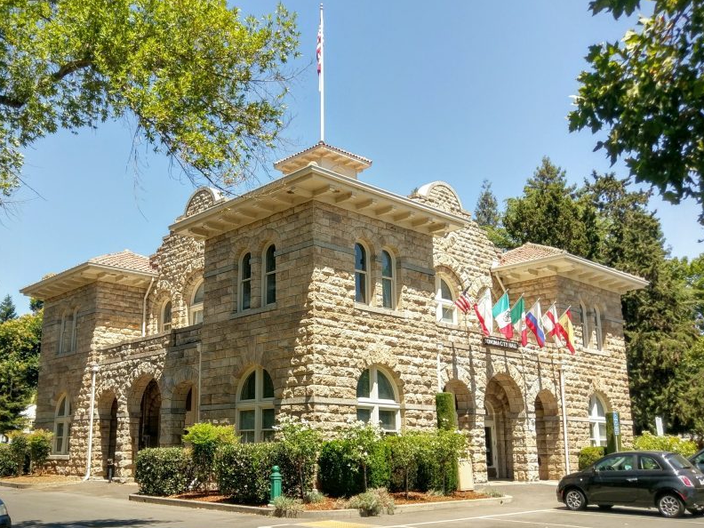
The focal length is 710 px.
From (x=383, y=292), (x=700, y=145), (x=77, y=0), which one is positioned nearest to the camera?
(x=700, y=145)

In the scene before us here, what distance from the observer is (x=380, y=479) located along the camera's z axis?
1649 centimetres

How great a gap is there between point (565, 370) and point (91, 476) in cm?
1763

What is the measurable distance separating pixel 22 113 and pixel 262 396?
9.95 m

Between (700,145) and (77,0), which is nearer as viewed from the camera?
(700,145)

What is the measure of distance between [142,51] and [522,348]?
57.1 feet

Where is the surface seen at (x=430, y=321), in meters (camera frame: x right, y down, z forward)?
(2.36, 1.72, 21.22)

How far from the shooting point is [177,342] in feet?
75.1

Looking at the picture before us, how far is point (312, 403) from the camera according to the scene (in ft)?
57.5

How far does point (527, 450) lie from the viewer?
79.2 feet

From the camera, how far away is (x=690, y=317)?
130 feet

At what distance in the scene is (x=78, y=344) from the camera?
90.2ft

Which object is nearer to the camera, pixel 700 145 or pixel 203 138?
pixel 700 145

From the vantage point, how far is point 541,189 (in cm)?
4527

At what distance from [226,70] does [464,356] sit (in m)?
13.0

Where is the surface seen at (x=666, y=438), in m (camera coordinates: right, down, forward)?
(11.47, 6.37, 25.86)

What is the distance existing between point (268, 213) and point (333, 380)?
5112 millimetres

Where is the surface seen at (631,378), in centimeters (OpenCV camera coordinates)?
(1439, 588, 3645)

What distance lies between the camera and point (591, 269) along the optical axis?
26.6 m

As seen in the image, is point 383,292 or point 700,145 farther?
point 383,292

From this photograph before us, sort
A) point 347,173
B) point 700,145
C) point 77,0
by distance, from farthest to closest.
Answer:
1. point 347,173
2. point 77,0
3. point 700,145

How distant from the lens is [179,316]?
26.0m

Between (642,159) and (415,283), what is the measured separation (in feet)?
46.1
